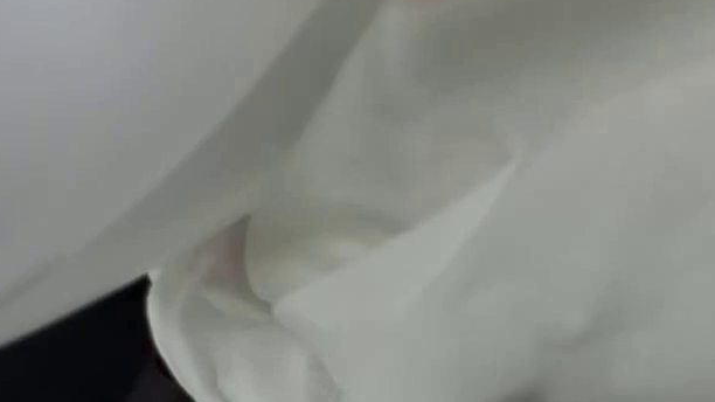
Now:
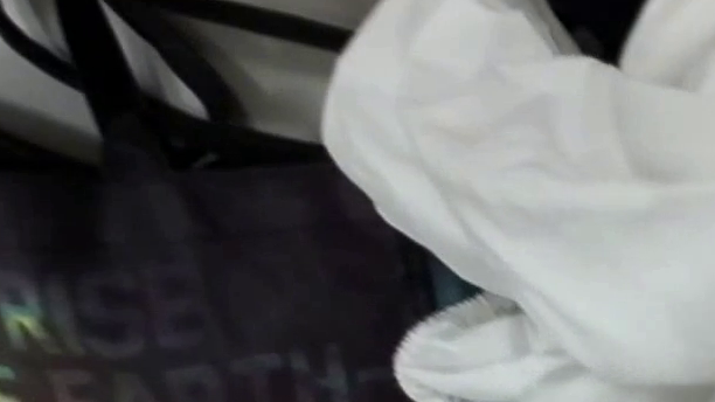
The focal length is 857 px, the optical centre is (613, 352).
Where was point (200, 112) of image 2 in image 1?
hidden
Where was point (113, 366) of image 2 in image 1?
out of view
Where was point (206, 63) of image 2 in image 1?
hidden
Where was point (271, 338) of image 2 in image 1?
out of view
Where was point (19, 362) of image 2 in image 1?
out of view
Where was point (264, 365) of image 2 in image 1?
out of view
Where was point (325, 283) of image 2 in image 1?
out of view
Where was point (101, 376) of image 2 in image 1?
out of view
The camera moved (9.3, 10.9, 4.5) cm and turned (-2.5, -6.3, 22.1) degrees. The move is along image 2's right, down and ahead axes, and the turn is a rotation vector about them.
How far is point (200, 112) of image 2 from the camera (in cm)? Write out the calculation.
In image 1: hidden, so can't triangulate
Depth by eye ≈ 35.0 cm
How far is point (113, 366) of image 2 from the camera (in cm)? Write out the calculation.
In image 1: out of view, so can't triangulate
Depth by eye ≈ 30.4 cm
